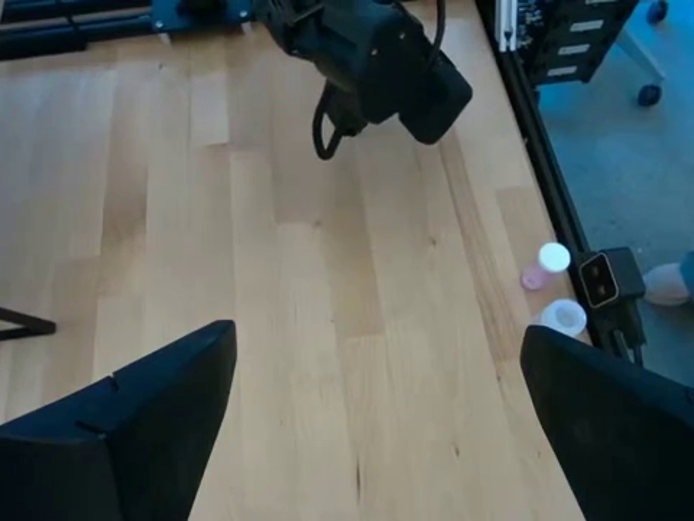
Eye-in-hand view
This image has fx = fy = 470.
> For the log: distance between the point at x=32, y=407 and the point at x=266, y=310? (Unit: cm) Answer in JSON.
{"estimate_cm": 23.5}
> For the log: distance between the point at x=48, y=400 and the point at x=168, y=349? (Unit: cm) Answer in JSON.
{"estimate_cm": 43.6}
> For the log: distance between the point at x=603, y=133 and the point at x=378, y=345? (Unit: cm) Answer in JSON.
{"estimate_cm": 142.4}
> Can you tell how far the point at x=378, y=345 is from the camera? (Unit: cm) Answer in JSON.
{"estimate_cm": 44.3}
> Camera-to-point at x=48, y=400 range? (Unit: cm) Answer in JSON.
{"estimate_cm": 42.9}
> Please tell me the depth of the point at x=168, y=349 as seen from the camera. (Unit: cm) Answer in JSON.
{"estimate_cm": 8.8}
